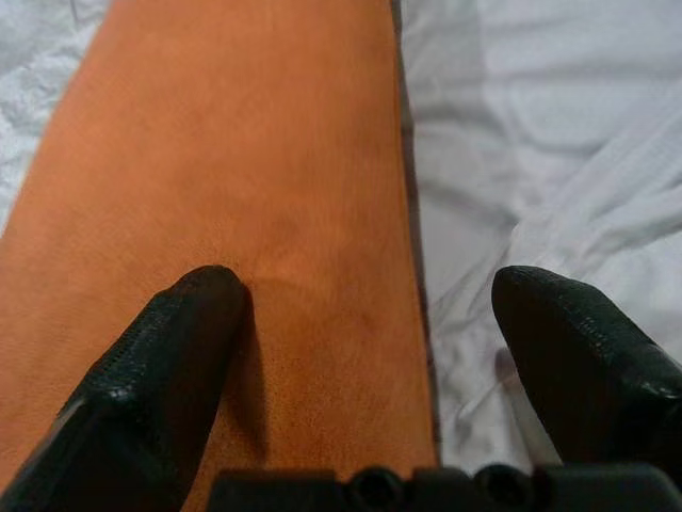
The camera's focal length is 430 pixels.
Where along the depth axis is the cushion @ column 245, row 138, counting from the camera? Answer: Roughly 13.6 centimeters.
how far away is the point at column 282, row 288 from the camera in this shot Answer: Roughly 10.7 centimeters.
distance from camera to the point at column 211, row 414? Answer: Roughly 8.0 centimeters.
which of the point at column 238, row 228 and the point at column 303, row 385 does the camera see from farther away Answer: The point at column 238, row 228.
